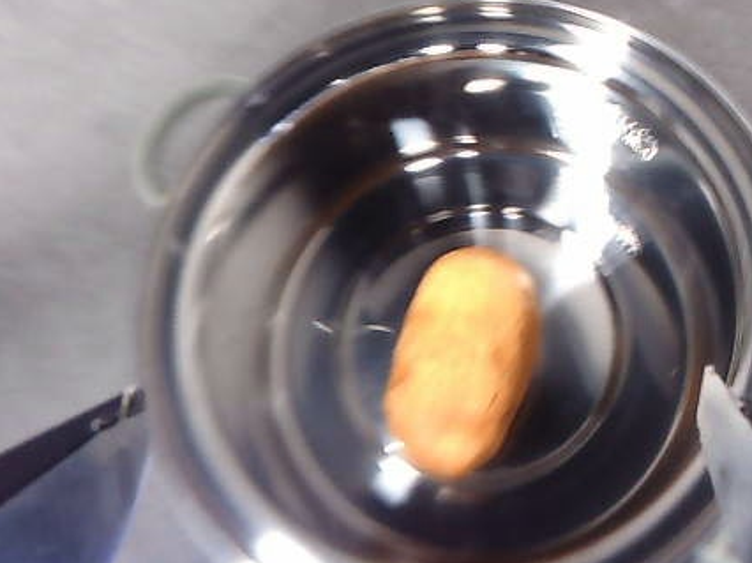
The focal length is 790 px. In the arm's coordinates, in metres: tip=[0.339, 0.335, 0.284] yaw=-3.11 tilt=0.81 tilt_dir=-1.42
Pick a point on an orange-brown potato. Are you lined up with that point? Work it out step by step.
Orange-brown potato: pixel (466, 359)
Spot straight below the gripper: (486, 530)
Gap right in the picture ≈ -0.006 m
Gap up in the picture ≈ 0.060 m
Picture right, in the arm's axes = (cos(yaw), sin(yaw)) = (cos(-3.11), sin(-3.11)) = (-1.000, -0.032)
Picture up, in the arm's axes = (-sin(yaw), cos(yaw)) = (0.032, -1.000)
Move = gap right * picture right + gap up * picture up = -0.006 * (-1.000, -0.032) + 0.060 * (0.032, -1.000) = (0.008, -0.060) m
Target = tip + move = (0.339, 0.335) + (0.008, -0.060) = (0.347, 0.275) m
Length of the move = sqrt(0.008^2 + (-0.060)^2) = 0.061 m
Lined up (within 0.02 m)? 0.061 >= 0.02, so no
